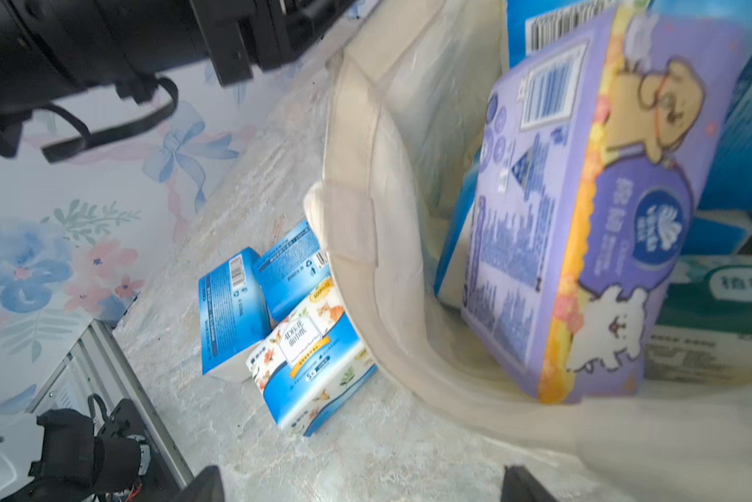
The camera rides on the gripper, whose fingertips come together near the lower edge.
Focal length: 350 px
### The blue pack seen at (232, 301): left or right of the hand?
left

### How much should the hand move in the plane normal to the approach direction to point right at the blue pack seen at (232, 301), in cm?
left 17.4 centimetres, then down 12.6 centimetres

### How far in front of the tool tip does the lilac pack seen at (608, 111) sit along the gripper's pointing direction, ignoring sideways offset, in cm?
roughly 7.6 centimetres

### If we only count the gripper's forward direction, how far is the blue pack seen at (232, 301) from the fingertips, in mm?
roughly 322 millimetres

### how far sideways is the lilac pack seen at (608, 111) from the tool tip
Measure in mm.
right 84 millimetres

